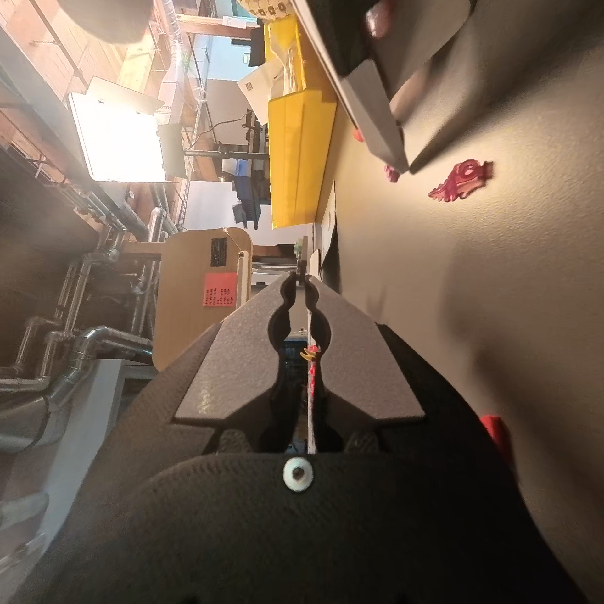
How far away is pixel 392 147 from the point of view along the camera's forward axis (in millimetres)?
139

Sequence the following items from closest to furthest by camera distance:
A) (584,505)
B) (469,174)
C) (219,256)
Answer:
1. (584,505)
2. (469,174)
3. (219,256)

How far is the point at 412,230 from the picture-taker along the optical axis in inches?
5.89

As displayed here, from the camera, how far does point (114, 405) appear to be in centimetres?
258.7

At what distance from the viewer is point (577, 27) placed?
2.63 inches

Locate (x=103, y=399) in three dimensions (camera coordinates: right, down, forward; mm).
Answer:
(-2006, 978, 2555)

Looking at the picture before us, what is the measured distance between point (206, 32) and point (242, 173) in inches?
187.18

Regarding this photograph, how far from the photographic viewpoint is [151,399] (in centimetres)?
6.8

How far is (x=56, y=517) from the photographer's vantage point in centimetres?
223.0

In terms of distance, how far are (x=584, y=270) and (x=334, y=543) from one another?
8.5 centimetres

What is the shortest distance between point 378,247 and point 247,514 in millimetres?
189

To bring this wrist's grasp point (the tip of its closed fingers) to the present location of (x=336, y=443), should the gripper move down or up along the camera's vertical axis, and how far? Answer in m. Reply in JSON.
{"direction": "down", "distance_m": 0.107}

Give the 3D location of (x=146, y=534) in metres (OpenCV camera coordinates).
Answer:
(-0.026, 0.039, 0.043)

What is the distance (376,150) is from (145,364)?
372.7 centimetres

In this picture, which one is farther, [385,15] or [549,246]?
[385,15]

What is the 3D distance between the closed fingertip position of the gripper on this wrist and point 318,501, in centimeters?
11.8

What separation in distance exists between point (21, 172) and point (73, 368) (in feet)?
5.727

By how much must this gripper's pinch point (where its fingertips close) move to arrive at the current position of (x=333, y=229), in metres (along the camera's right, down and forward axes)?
(0.044, -0.088, 0.208)

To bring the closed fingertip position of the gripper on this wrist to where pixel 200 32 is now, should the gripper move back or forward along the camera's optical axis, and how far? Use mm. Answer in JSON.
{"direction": "forward", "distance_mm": 4542}

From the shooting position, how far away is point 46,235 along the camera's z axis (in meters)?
2.497

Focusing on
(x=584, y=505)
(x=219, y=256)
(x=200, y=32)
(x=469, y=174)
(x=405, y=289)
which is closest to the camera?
(x=584, y=505)

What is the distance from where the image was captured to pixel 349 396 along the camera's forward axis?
2.74 inches

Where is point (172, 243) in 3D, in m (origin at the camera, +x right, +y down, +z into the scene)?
(-0.320, -0.143, 0.624)

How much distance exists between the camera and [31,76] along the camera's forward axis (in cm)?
187.0

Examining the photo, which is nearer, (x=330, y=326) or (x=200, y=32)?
(x=330, y=326)

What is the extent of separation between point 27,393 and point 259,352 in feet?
10.916

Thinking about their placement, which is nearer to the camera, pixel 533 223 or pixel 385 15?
pixel 533 223
